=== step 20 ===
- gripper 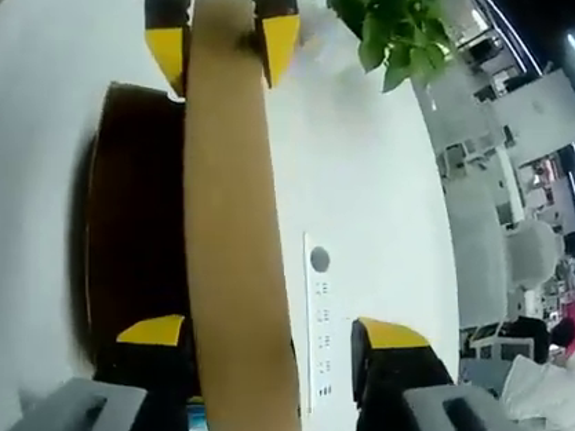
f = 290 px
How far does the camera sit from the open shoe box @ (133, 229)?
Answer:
about 24.5 cm
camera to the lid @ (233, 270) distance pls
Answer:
about 11.4 cm
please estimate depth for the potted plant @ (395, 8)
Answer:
about 40.9 cm
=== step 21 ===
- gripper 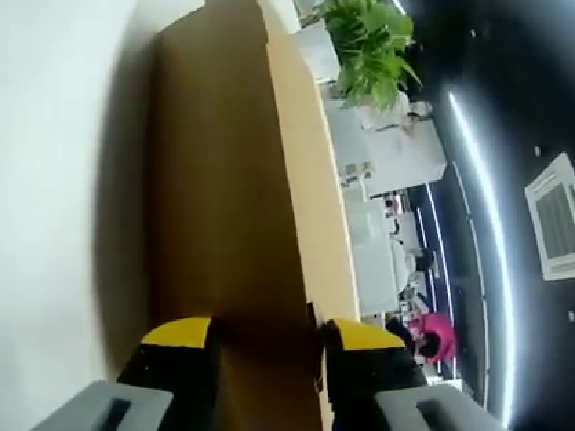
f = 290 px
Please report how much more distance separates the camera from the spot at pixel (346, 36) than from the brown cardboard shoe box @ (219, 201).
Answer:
about 45.0 cm
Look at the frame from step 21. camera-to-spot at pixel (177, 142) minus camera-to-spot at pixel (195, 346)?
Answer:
about 6.3 cm
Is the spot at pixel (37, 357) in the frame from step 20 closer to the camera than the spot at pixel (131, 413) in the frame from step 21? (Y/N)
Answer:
N
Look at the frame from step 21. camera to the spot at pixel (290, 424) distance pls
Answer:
about 10.6 cm
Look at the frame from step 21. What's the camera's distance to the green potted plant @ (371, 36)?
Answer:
about 57.6 cm
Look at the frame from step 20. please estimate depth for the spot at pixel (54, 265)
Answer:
about 23.4 cm
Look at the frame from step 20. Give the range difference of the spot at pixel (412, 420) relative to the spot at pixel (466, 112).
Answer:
about -132.1 cm
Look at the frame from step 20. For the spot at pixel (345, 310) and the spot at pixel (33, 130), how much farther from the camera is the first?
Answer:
about 23.2 cm
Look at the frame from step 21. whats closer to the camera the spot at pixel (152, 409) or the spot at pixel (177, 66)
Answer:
the spot at pixel (152, 409)
